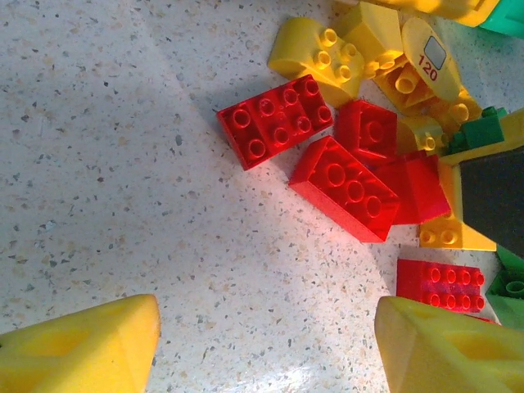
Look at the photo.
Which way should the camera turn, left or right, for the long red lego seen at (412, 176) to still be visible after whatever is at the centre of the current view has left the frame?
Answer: right
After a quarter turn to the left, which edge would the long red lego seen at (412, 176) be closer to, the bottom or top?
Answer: top
